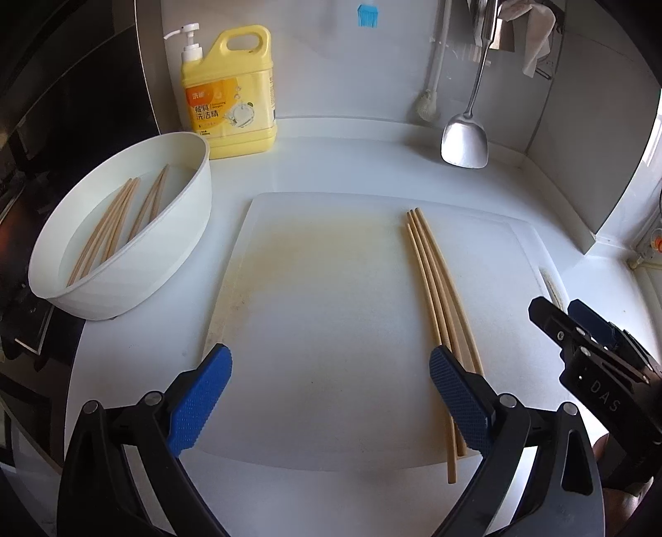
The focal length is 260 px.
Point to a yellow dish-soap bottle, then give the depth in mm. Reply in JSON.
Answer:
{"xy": [230, 95], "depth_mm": 278}

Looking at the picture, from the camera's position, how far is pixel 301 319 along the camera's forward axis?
19.6 centimetres

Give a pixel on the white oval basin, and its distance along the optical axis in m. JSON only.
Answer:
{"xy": [123, 272], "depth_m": 0.158}

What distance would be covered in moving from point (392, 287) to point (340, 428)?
0.404ft

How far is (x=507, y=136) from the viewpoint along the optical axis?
0.391 metres

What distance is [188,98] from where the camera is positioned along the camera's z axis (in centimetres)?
26.6

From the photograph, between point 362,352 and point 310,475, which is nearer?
point 310,475

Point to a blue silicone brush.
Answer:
[368,15]

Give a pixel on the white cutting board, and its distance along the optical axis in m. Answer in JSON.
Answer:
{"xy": [331, 298], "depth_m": 0.207}

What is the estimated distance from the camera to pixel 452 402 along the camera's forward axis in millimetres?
83

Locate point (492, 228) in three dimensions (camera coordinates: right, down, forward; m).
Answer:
(0.205, -0.061, 0.272)

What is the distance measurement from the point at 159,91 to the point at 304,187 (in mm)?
331

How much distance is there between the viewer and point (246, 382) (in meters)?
0.165

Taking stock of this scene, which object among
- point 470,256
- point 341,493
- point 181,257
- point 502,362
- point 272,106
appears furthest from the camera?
point 272,106

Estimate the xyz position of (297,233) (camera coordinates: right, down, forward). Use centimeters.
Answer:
(-3.4, -4.3, 25.0)

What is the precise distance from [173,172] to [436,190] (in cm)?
39.1

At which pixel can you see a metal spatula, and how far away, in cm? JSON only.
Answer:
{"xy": [463, 140], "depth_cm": 34.1}

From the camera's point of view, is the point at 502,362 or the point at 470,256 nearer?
the point at 502,362

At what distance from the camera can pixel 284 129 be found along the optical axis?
0.402 meters

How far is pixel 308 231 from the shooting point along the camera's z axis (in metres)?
0.251

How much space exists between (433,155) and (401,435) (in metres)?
0.438

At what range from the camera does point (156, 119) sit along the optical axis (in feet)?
0.948
